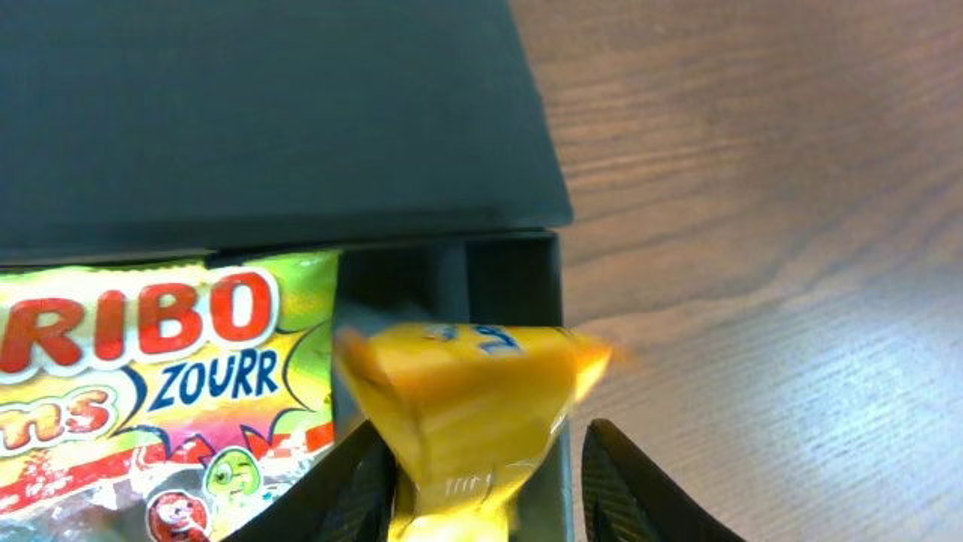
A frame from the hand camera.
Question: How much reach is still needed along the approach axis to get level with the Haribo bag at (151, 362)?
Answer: 48 millimetres

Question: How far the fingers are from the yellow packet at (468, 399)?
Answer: 20 millimetres

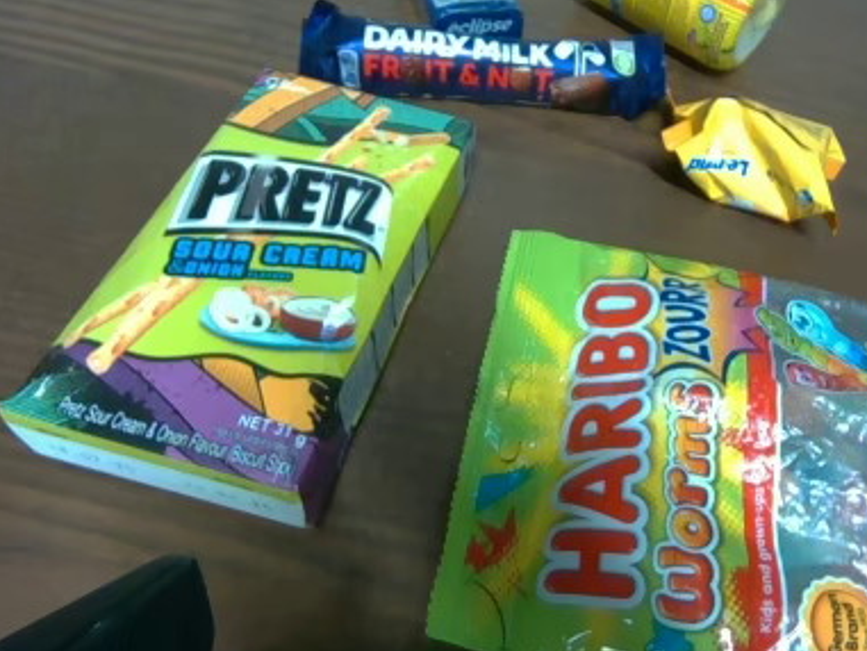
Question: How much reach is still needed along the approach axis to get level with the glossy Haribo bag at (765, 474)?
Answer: 97 millimetres

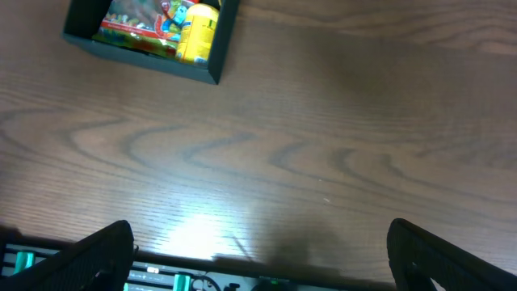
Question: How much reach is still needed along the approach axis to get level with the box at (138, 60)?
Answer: 325 millimetres

